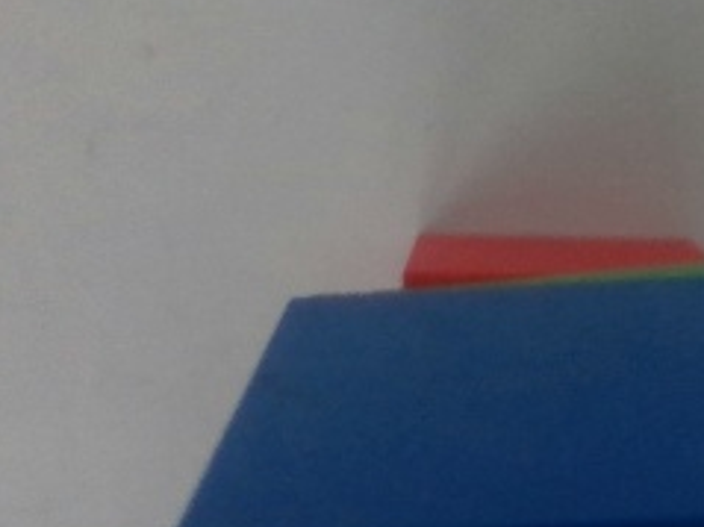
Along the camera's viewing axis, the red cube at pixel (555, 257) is twenty-four centimetres out.
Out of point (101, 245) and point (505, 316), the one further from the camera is point (101, 245).
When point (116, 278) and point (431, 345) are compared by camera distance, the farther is point (116, 278).
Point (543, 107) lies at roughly twenty-four centimetres from the camera.
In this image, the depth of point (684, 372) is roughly thirteen centimetres.
